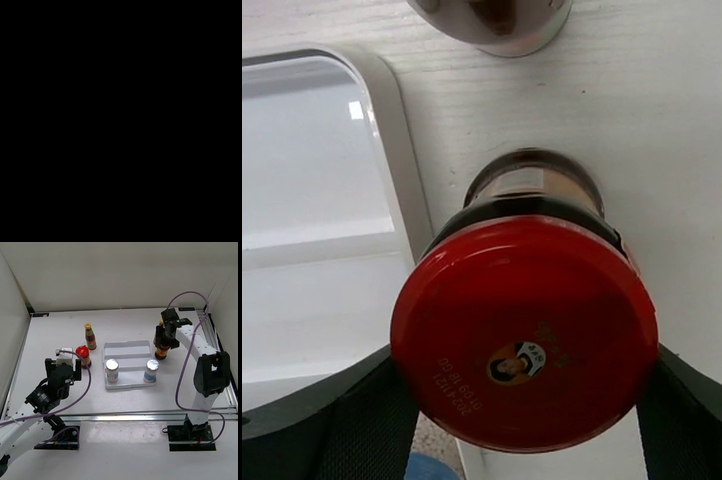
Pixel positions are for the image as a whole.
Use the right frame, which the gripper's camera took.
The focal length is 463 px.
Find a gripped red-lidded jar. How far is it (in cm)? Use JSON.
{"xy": [523, 296], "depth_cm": 10.4}
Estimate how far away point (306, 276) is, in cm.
24.1
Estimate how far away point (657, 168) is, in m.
0.23
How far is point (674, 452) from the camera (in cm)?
9.6
